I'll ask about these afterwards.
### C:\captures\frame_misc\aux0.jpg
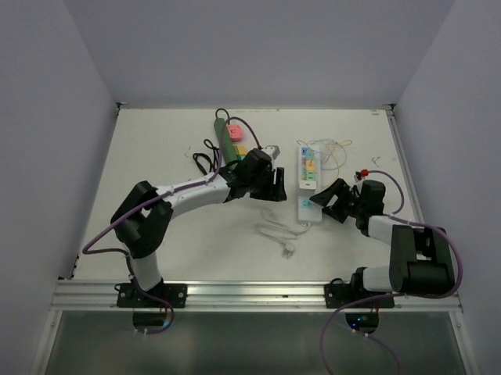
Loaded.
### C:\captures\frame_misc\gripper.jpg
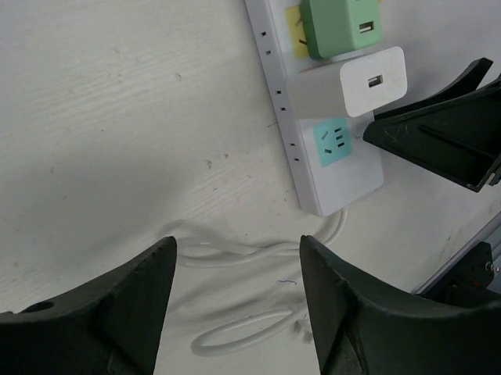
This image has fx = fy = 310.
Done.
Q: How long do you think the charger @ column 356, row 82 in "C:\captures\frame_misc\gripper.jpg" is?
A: 0.075 m
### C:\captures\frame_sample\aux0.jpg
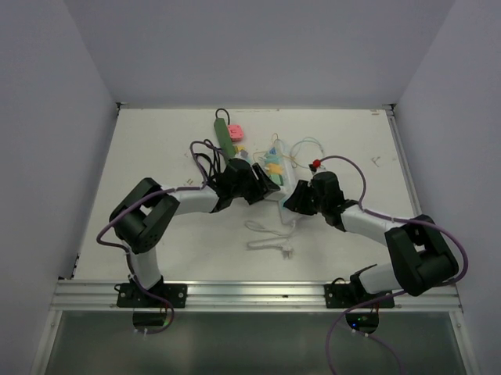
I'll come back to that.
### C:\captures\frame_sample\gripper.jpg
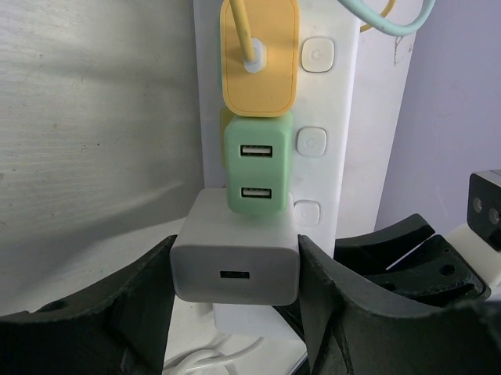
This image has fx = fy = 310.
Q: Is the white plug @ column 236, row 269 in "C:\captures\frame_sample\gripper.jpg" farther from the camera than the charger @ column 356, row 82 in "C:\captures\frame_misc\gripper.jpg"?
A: No
